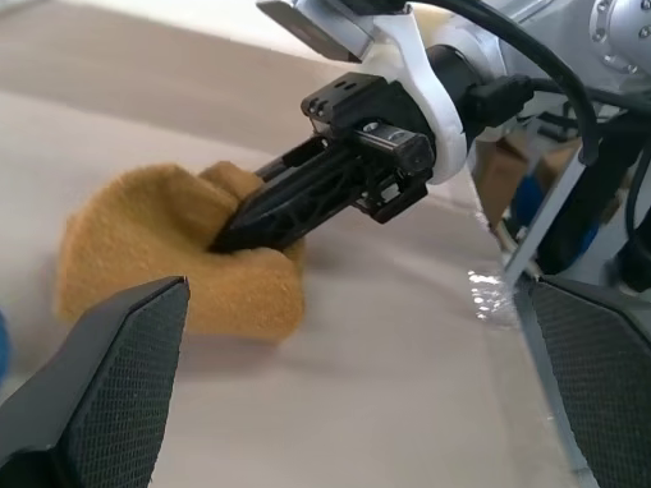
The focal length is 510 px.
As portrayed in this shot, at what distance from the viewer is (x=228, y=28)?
302 mm

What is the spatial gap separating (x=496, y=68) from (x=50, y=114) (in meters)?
0.250

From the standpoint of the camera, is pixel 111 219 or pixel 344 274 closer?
pixel 111 219

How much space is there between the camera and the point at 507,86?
212mm

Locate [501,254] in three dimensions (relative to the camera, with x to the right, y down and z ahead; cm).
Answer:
(9.8, 0.6, 27.9)

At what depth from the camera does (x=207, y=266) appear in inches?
7.23

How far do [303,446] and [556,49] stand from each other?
19.8 cm

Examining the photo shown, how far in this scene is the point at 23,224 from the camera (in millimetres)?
210

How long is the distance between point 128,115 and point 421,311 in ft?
0.721

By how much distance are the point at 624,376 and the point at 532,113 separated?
0.614ft

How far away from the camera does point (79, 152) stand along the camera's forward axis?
0.872 feet

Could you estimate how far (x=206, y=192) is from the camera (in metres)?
0.199

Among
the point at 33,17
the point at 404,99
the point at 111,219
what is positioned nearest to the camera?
the point at 111,219

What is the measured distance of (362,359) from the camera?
0.632ft

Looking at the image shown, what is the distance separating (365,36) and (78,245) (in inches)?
5.11

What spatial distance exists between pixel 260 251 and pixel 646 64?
18.8 centimetres

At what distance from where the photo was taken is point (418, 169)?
18.7 cm

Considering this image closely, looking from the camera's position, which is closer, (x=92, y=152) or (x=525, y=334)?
(x=525, y=334)

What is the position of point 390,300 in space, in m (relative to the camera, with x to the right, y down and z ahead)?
(0.029, 0.026, 0.225)

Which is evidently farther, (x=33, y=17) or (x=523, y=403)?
(x=33, y=17)

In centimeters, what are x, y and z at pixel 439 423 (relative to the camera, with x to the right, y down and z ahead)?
(4.0, 6.4, 17.7)

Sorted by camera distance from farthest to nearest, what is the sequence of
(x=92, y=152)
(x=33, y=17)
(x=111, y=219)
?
(x=33, y=17), (x=92, y=152), (x=111, y=219)

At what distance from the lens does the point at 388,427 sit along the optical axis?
0.558ft
